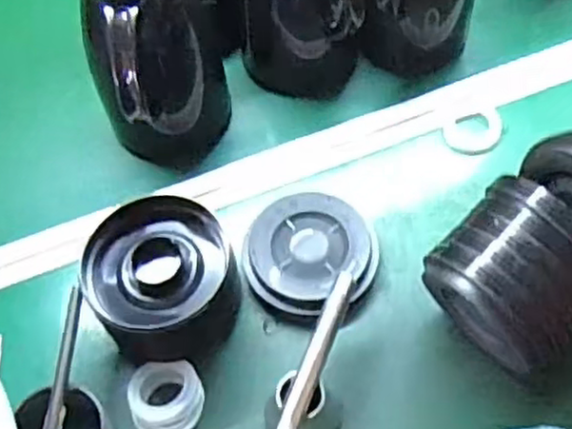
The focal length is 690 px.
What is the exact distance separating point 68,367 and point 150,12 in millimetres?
312

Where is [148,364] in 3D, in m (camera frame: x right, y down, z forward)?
(-0.118, 0.129, 0.605)

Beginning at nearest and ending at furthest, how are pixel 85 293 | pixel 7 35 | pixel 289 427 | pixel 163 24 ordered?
pixel 289 427, pixel 85 293, pixel 163 24, pixel 7 35

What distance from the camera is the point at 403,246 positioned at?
0.65 metres

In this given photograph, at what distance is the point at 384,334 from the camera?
0.61 metres

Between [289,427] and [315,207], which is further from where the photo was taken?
[315,207]

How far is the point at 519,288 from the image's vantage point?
502 millimetres

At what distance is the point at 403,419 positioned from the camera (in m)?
0.60

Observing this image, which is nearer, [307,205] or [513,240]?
[513,240]

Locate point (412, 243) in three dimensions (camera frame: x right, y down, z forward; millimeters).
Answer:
(120, 28, 653)

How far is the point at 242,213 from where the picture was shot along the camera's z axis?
671mm

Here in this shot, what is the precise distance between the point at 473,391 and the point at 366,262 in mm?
143

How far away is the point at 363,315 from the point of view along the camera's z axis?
621 millimetres

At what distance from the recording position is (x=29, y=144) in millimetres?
814

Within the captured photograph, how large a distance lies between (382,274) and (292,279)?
0.08 meters

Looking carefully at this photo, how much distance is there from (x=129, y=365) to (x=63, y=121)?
34.6 centimetres

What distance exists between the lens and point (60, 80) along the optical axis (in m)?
0.81

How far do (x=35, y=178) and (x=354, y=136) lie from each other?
1.258 feet

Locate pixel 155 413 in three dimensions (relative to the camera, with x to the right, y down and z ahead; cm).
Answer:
(-10.6, 16.1, 57.2)

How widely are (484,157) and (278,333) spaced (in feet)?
0.92

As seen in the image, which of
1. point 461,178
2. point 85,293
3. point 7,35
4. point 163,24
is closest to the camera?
point 85,293

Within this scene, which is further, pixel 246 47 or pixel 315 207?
pixel 246 47

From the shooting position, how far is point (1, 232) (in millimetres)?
813
